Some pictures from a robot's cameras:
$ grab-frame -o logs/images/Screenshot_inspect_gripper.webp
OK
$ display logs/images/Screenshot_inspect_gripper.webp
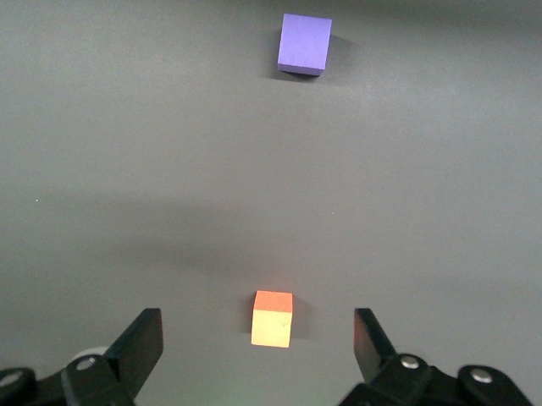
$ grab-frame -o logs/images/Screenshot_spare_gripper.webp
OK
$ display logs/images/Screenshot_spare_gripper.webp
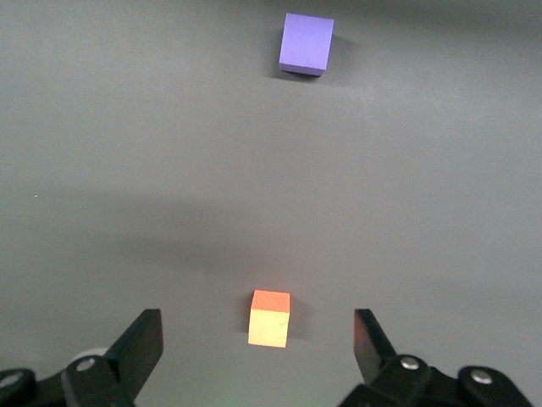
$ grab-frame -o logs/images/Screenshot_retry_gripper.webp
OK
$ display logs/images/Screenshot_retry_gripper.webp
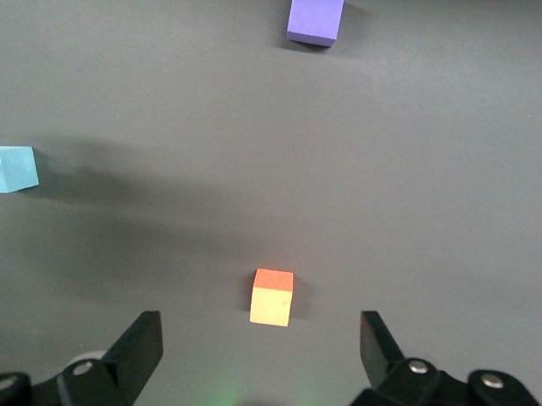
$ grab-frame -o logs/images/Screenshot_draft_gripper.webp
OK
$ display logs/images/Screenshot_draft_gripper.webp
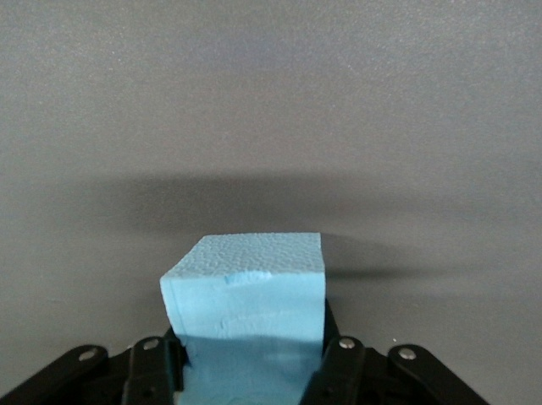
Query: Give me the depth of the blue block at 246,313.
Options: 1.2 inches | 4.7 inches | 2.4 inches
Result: 4.7 inches
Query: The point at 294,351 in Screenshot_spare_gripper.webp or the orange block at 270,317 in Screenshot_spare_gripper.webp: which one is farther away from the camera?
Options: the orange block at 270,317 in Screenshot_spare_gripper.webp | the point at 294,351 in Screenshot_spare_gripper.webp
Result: the point at 294,351 in Screenshot_spare_gripper.webp
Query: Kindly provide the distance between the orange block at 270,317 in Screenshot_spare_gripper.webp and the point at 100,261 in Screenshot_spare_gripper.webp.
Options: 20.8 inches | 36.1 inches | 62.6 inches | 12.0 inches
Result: 12.0 inches
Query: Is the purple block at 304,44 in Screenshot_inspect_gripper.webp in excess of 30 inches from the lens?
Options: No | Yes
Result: No
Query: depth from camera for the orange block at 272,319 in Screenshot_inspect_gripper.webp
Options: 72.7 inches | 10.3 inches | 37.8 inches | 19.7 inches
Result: 19.7 inches
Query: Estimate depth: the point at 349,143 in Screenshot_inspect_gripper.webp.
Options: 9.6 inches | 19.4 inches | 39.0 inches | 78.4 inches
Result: 19.4 inches
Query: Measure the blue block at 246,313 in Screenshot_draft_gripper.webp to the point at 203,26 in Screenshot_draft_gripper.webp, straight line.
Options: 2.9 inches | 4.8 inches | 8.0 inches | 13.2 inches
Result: 4.8 inches
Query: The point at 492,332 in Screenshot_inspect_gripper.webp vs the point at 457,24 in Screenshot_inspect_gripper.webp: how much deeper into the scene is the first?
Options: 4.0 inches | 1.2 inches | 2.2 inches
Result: 4.0 inches
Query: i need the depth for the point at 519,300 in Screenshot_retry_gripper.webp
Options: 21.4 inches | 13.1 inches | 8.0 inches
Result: 21.4 inches
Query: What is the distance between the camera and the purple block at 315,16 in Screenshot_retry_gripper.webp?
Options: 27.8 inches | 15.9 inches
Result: 15.9 inches
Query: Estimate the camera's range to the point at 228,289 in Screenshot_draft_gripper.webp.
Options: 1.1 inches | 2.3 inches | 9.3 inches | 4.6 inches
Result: 4.6 inches
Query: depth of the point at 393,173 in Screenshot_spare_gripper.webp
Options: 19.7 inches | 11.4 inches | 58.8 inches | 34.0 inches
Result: 19.7 inches
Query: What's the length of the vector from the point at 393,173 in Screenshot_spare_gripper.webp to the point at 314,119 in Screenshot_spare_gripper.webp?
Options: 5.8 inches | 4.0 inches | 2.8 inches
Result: 5.8 inches
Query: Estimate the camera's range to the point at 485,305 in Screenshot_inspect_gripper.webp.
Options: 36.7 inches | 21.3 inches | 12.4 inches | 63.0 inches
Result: 21.3 inches
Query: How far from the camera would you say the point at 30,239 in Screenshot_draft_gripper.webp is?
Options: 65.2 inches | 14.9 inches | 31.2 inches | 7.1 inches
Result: 7.1 inches
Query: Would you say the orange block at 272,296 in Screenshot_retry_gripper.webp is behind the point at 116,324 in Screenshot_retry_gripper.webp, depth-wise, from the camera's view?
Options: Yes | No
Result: No
